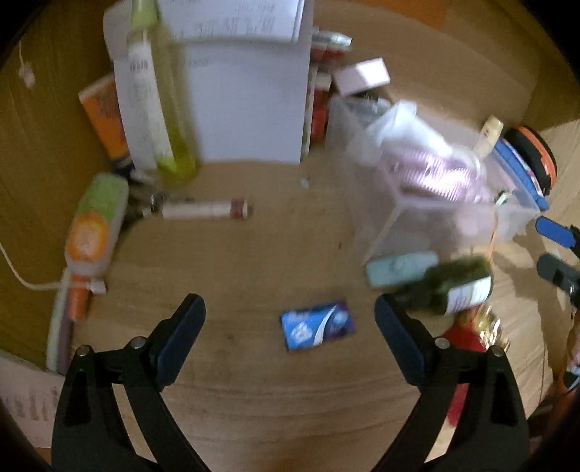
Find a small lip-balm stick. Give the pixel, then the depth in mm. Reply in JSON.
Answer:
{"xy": [203, 208], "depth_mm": 186}

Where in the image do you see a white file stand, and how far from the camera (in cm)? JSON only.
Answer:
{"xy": [246, 90], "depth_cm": 17.6}

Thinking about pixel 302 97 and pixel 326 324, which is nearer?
pixel 326 324

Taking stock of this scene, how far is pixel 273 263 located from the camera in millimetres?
172

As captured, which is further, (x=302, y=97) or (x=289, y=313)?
(x=302, y=97)

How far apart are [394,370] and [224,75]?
0.283m

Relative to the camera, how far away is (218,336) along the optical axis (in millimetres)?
137

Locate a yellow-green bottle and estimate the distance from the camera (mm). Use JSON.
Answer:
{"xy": [159, 108], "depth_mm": 146}

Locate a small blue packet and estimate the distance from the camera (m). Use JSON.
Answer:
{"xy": [317, 328], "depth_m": 0.138}

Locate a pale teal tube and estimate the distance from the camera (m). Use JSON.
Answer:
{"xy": [398, 268], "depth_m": 0.159}

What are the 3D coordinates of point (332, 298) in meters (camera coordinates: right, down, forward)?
(0.031, 0.046, 0.158)

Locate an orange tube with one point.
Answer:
(105, 120)

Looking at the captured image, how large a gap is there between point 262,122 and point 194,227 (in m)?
0.124

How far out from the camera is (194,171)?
8.89 inches

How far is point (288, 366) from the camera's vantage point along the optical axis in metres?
0.128

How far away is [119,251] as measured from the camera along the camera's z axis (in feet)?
0.548

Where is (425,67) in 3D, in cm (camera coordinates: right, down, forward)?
(22.1, -27.2, 23.3)

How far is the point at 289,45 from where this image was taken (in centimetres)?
13.7

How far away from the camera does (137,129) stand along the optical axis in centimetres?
18.2

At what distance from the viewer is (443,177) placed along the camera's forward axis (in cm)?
11.8

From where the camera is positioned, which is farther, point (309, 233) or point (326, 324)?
point (309, 233)

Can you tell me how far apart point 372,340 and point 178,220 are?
7.63 inches

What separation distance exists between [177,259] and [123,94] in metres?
0.186
